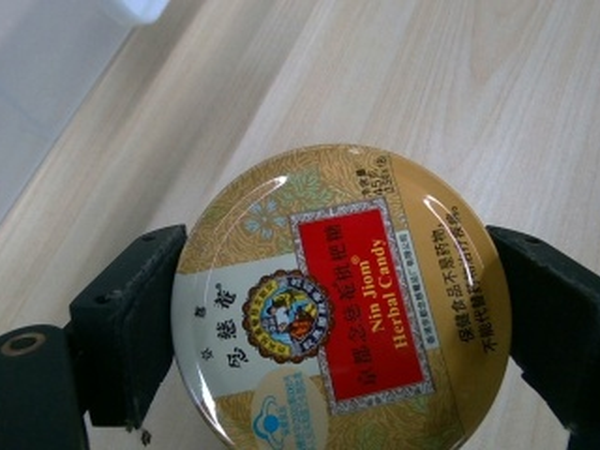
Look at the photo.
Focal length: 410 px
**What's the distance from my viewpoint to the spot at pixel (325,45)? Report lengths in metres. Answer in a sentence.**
Its depth is about 0.173 metres.

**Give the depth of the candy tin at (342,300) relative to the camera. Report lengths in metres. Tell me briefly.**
Roughly 0.079 metres from the viewpoint.

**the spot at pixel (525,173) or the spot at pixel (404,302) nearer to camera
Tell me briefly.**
Should be the spot at pixel (404,302).

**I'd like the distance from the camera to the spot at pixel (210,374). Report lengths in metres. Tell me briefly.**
Approximately 0.076 metres.

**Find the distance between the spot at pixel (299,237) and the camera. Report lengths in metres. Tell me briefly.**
Around 0.080 metres.

